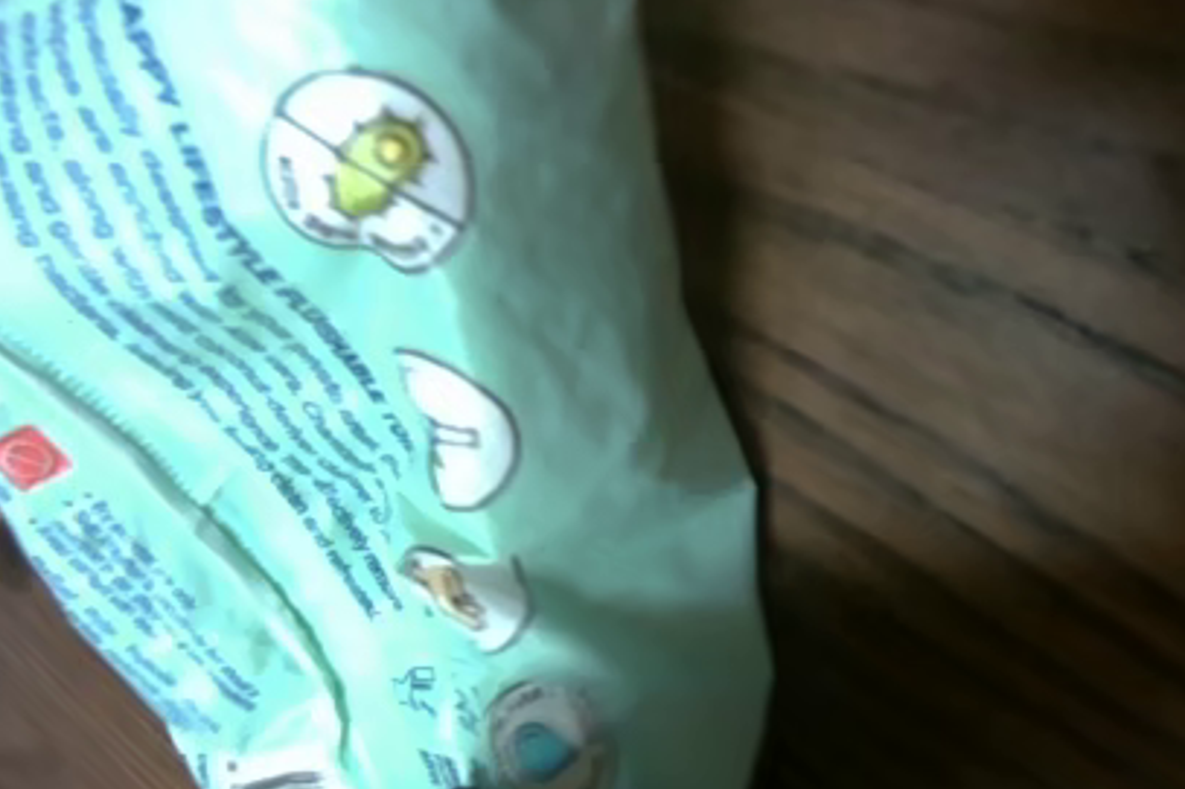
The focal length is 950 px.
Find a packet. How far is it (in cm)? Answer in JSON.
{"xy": [283, 254], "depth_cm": 6.8}
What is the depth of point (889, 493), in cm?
8.3
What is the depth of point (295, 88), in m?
0.06
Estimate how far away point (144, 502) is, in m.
0.09
